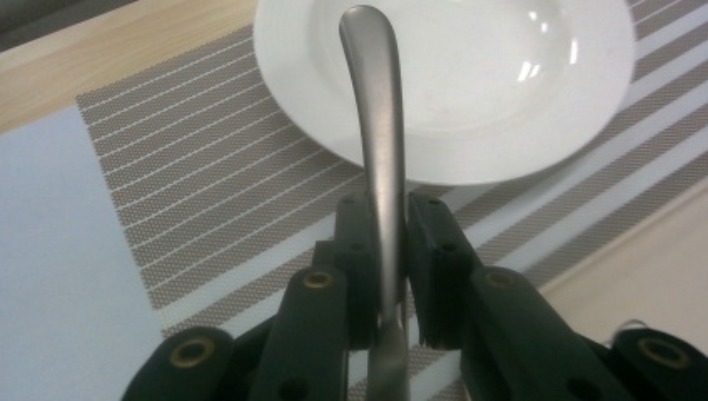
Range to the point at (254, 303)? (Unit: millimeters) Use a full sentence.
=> The range from the camera to the point at (254, 303) is 182 mm.
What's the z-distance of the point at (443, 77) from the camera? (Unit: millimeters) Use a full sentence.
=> The z-distance from the camera to the point at (443, 77) is 222 mm.
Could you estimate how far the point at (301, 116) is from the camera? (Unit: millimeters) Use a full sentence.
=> The image puts the point at (301, 116) at a depth of 182 mm.
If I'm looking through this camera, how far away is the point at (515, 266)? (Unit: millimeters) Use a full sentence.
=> The camera sees the point at (515, 266) at a depth of 185 mm.
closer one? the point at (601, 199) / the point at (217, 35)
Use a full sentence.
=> When the point at (601, 199) and the point at (217, 35) are compared by distance to the camera, the closer is the point at (601, 199).
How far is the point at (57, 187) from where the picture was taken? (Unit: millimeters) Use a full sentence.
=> Looking through the camera, the point at (57, 187) is about 208 mm away.
